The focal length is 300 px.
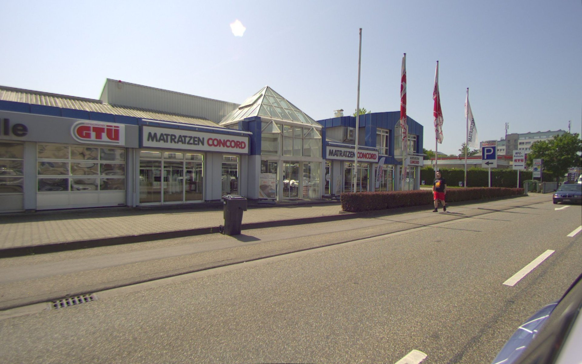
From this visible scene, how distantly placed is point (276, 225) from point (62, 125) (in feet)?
29.3

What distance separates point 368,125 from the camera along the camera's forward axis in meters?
24.7

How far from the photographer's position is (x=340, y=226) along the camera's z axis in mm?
9123

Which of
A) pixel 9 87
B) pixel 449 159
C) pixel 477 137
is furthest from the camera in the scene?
pixel 449 159

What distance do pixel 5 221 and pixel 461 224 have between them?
14.5 meters

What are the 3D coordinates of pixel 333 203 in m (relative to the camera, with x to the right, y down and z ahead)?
(2.64, 1.38, 17.07)

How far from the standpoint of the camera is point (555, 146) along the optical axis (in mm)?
42680

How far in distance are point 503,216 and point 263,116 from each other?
12232 millimetres

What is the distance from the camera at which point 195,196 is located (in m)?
18.4

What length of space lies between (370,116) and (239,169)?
13.1 m

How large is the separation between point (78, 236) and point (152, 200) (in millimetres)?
7675

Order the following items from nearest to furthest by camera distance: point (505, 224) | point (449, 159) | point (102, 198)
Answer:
point (505, 224), point (102, 198), point (449, 159)

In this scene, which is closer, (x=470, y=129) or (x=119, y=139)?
(x=119, y=139)

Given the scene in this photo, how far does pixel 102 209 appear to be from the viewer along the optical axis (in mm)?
12391

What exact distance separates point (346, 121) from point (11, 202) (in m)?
21.3

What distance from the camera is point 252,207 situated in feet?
47.8

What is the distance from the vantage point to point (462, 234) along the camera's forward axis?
326 inches

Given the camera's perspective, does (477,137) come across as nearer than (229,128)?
No

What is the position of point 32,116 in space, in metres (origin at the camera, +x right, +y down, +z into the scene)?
(-8.89, -2.10, 10.51)

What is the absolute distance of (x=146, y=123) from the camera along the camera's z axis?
42.7 ft

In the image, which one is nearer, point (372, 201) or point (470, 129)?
point (372, 201)

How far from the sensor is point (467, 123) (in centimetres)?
1935

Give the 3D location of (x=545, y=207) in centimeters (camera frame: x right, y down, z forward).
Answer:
(1473, 157, 1714)
